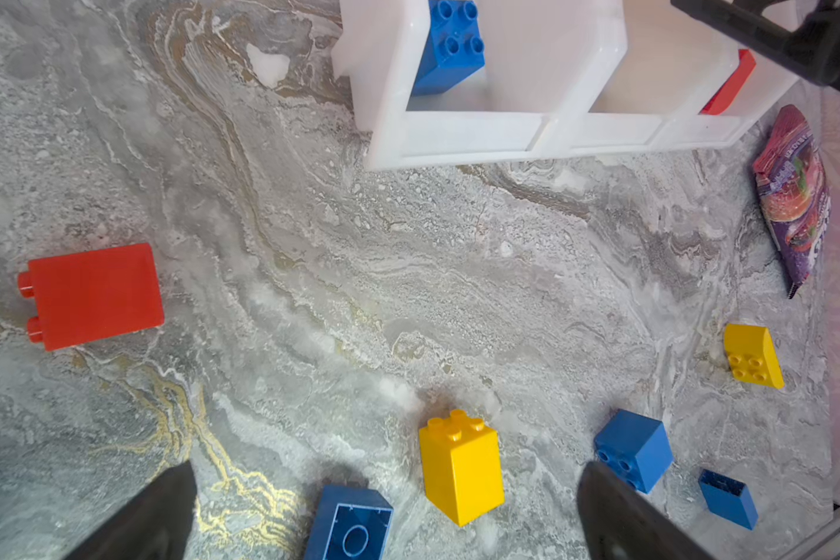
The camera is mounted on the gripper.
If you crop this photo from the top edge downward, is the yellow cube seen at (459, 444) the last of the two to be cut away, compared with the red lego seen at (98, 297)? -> yes
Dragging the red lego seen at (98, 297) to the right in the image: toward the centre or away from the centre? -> toward the centre
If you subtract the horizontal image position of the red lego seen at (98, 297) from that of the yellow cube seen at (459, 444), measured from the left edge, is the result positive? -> yes
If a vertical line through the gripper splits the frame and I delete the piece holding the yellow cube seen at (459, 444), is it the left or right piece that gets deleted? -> right
